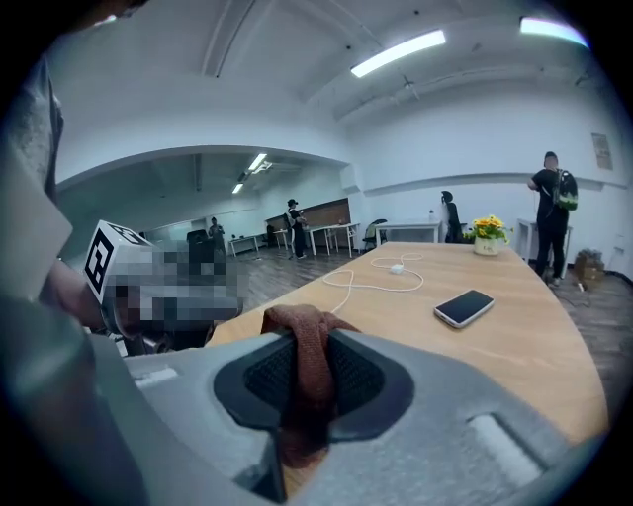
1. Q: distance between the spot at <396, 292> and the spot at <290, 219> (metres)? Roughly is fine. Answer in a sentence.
Measured point to point, the spot at <396, 292> and the spot at <290, 219> are 3.6 metres apart.
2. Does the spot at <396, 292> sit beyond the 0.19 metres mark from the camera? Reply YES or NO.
YES.
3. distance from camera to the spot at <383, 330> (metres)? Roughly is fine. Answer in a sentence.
In this image, the depth of the spot at <383, 330> is roughly 0.3 metres.
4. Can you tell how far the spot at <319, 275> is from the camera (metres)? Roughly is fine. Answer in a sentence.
The camera sees the spot at <319, 275> at a depth of 2.6 metres.
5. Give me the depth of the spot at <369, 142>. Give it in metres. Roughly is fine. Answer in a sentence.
From the lens, the spot at <369, 142> is about 2.7 metres away.
